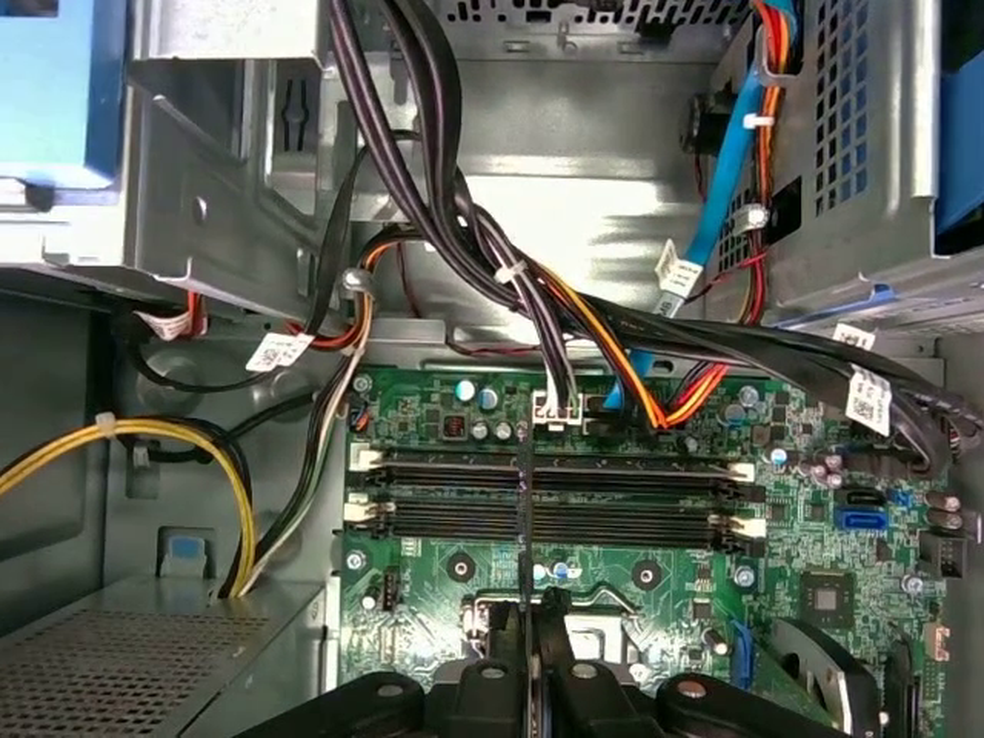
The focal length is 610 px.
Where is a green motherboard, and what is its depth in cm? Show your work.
Location: (664, 585)
Edge pixels: (347, 510), (944, 566)
Size in pixels = sqrt((944 - 347)^2 + (566 - 510)^2) = 600 px
True size ≈ 23.0 cm
Distance from the camera = focal length * true size / size in pixels = 610 * 23.0 / 600 = 23.4 cm
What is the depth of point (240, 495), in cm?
21.7
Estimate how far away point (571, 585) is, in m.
0.247
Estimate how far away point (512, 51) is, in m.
0.268
